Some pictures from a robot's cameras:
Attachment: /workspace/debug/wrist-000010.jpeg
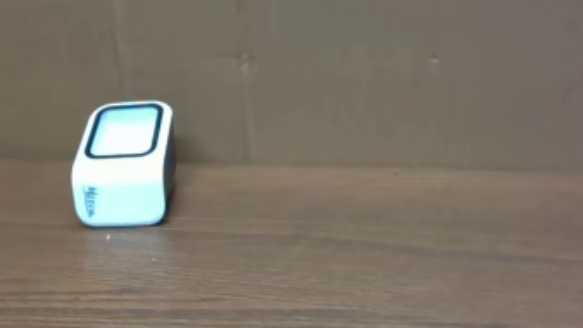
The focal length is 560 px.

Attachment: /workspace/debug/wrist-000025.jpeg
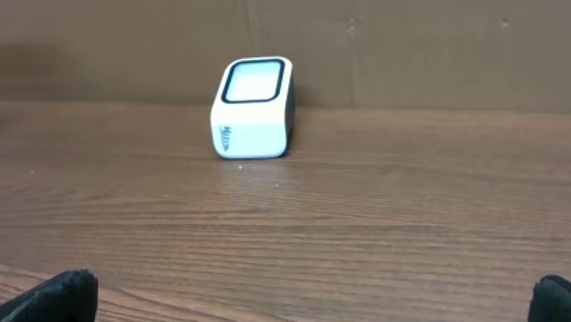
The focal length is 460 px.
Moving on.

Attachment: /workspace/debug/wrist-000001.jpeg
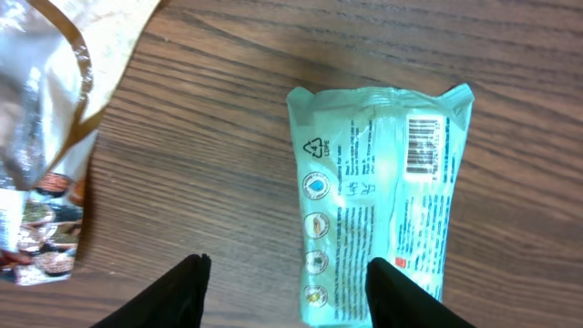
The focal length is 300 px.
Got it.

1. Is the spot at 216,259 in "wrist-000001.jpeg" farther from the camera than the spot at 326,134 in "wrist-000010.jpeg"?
No.
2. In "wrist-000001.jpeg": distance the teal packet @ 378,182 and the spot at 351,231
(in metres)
0.028
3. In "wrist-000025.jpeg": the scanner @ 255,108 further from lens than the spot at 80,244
Yes.
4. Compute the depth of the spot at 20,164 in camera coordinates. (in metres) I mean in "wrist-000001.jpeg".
0.143
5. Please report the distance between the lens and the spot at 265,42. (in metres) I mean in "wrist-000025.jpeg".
0.651
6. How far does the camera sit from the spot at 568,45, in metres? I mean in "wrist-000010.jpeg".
0.563
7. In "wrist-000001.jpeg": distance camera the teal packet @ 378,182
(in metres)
0.142
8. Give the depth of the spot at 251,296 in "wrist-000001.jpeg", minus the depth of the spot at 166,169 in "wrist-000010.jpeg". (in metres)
-0.350
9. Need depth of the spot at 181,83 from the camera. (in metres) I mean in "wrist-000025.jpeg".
0.745
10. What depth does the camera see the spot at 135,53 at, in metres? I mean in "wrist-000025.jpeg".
0.752
